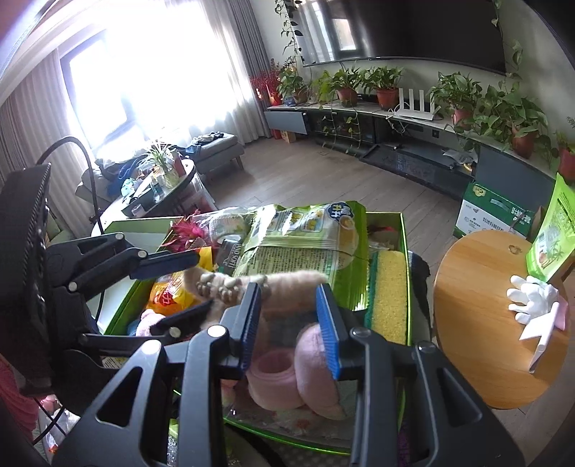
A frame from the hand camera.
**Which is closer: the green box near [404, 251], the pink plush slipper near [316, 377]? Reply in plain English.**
It looks like the pink plush slipper is nearer.

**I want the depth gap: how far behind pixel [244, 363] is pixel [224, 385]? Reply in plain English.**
About 0.05 m.

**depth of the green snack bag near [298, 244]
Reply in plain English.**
Looks like 0.17 m.

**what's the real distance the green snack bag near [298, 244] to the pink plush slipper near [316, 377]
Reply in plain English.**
It's about 0.10 m.

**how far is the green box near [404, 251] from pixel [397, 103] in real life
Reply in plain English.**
Straight line: 1.30 m.

